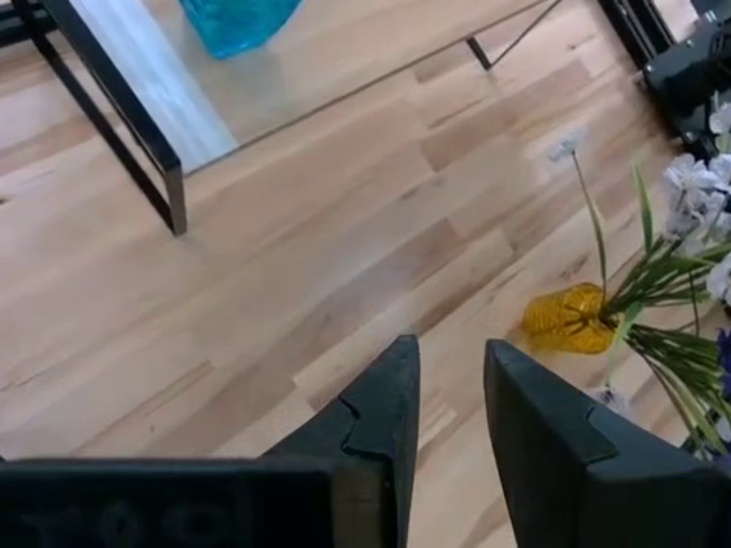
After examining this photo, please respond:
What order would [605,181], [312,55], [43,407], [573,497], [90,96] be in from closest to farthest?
[573,497] < [312,55] < [43,407] < [90,96] < [605,181]

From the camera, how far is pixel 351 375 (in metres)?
0.473

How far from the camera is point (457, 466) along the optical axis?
0.490 meters

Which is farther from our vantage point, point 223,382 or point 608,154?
point 608,154

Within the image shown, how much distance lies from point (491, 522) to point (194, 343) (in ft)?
1.117

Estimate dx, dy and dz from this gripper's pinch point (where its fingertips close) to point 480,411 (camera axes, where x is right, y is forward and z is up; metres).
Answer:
(0.100, 0.399, -0.125)

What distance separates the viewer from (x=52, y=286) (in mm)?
416

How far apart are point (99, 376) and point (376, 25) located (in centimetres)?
35.2

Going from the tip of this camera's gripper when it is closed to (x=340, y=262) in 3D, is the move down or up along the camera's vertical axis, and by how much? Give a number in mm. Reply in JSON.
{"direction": "up", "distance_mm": 31}

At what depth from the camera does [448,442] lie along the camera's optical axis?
49.0 centimetres

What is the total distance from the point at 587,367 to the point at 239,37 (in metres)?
0.487

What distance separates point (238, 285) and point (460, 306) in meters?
0.225

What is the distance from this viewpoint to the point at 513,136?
574mm

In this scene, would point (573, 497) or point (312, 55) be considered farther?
point (312, 55)

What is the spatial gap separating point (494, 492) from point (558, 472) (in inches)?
18.89

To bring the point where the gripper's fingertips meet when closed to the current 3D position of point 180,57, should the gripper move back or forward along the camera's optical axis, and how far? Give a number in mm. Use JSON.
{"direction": "forward", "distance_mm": 217}

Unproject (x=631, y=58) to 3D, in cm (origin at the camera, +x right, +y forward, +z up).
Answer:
(37.3, 65.7, 30.3)

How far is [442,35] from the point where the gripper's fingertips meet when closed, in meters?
0.351

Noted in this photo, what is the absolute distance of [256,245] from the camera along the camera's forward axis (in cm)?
46.7

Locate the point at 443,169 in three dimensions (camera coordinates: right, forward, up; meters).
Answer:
(0.087, 0.539, 0.115)

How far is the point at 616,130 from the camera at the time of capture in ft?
2.056

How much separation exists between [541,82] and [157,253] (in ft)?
1.585

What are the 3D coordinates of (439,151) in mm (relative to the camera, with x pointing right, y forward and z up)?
(82, 540, 135)

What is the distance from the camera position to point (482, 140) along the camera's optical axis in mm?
560

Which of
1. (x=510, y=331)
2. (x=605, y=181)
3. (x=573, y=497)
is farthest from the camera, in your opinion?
(x=605, y=181)

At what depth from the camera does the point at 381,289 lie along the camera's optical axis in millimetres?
496

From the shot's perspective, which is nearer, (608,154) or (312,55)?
(312,55)
